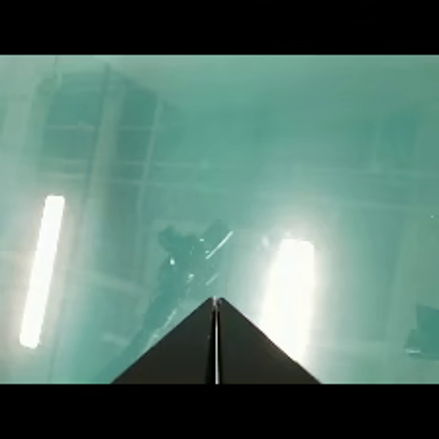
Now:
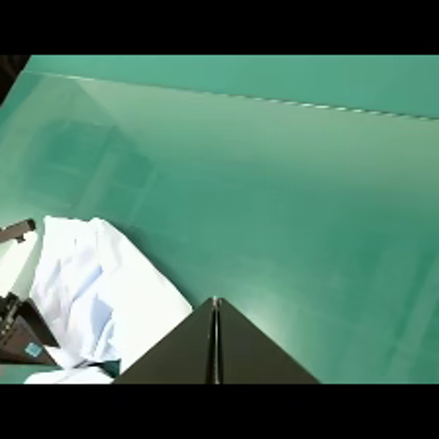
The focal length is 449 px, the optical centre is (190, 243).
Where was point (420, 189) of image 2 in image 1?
out of view
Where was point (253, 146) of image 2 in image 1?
out of view
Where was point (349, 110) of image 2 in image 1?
out of view
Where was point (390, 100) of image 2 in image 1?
out of view
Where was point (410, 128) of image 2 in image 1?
out of view
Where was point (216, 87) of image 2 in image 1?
out of view
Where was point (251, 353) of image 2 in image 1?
on the gripper
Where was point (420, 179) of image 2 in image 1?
out of view
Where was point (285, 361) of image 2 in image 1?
on the gripper
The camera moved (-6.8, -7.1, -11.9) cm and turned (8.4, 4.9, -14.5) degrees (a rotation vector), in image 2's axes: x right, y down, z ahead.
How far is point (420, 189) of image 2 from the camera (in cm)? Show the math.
In image 1: out of view, so can't triangulate
Depth ≈ 56.1 cm
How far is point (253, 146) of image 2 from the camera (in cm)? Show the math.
In image 1: out of view, so can't triangulate
Depth ≈ 67.9 cm
